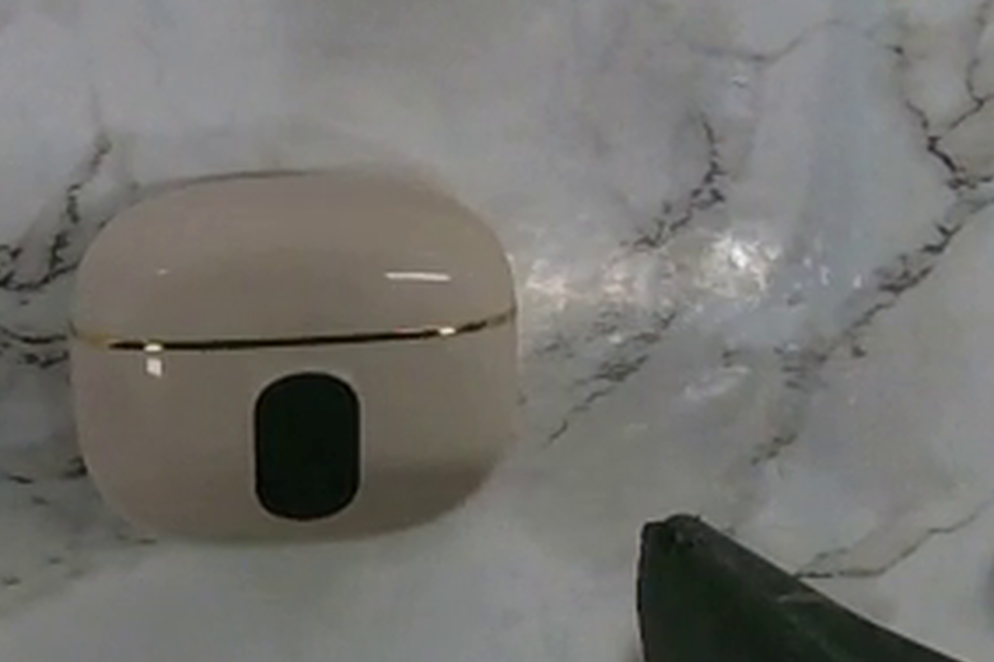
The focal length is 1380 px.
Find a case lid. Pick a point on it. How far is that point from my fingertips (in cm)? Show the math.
Where the fingertips would meet: pixel (248, 543), depth: about 14.9 cm
Case lid: pixel (264, 257), depth: about 15.6 cm
Forward = object depth - fingertip depth = 15.6 - 14.9 = 0.7 cm
Right of the fingertips: about 0.2 cm
Down from the fingertips: about -3.2 cm
Distance = sqrt(forward^2 + right^2 + down^2) = sqrt(0.7^2 + 0.2^2 + (-3.2)^2) = 3.3 cm
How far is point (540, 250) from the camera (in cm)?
18.0
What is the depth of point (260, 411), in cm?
15.8
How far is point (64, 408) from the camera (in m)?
0.18
